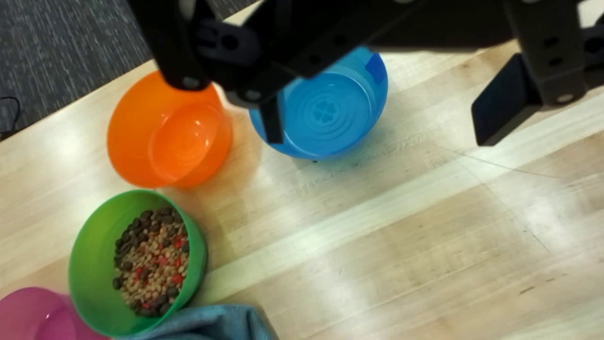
Find the depth of the surface at <62, 265>.
A) 306 millimeters B) 465 millimeters
B)
Please compute the straight-line distance between the surface at <515, 140> and the surface at <242, 118>.
A) 162 millimeters B) 316 millimeters
B)
Give me the depth of the surface at <220, 124>.
A) 271 millimeters B) 407 millimeters C) 181 millimeters D) 120 millimeters
B)
